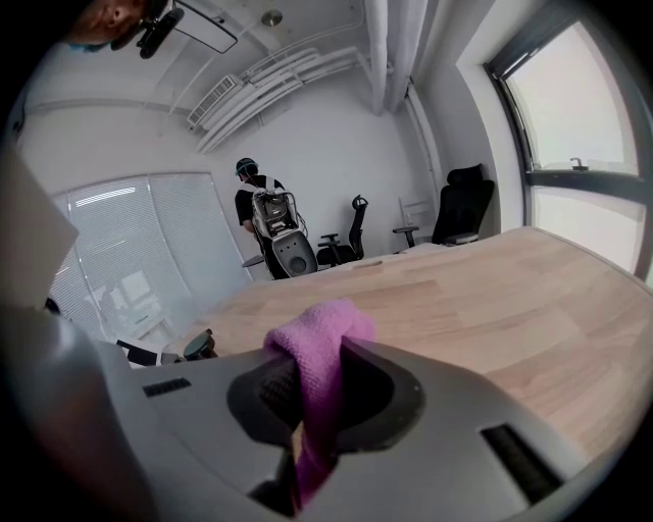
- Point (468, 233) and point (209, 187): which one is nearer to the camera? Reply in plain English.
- That would be point (468, 233).
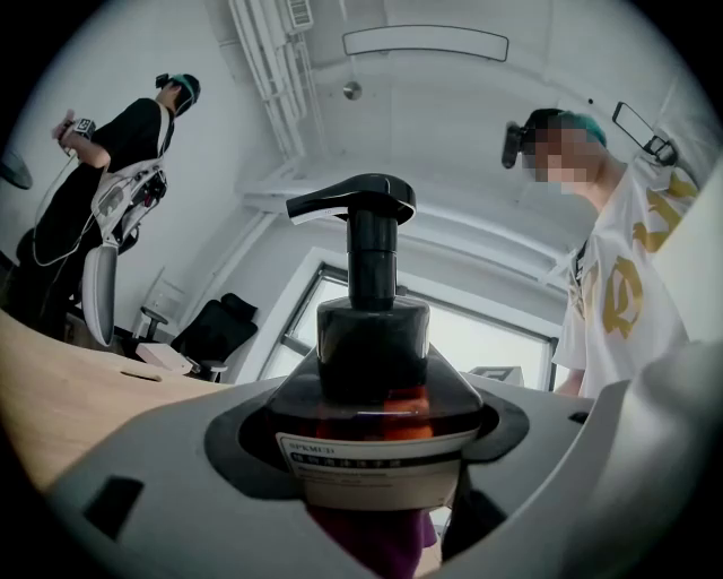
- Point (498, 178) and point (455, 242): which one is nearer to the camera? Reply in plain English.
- That would be point (455, 242).
